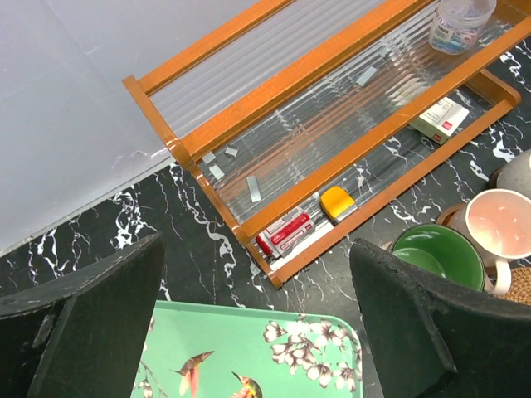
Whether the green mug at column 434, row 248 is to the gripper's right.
Yes

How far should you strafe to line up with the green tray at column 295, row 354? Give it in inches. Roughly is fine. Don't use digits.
Right two inches

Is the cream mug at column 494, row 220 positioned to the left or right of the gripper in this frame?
Right

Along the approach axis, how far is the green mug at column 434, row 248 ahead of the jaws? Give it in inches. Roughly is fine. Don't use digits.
Six inches

